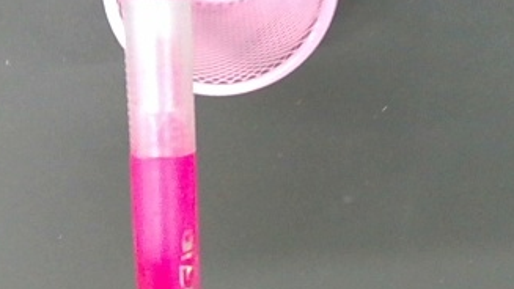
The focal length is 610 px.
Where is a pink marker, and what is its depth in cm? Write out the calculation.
Position in the image: (159, 22)
Edges: (136, 262), (199, 259)
Size in pixels = √((199 − 136)² + (262 − 259)²) = 63 px
Physical size ≈ 1.4 cm
Depth = focal length × physical size ÷ size in pixels = 610 × 1.4 ÷ 63 = 13.6 cm
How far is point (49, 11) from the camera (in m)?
0.337
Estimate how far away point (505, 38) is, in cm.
35.0
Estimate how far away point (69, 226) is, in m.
0.422
